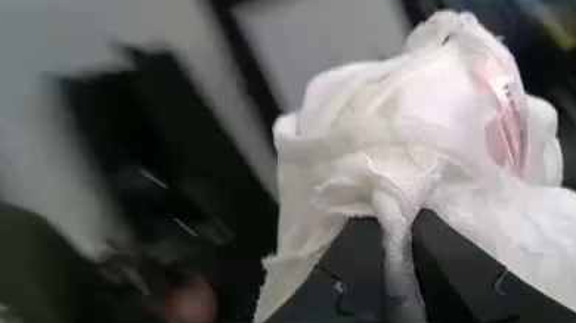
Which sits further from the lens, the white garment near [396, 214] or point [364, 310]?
The white garment near [396, 214]
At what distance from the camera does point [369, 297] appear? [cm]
6.5 cm
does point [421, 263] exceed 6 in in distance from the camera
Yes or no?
No
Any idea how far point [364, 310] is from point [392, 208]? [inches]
1.5 in
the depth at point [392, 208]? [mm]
97 mm
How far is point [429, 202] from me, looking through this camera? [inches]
4.1 in
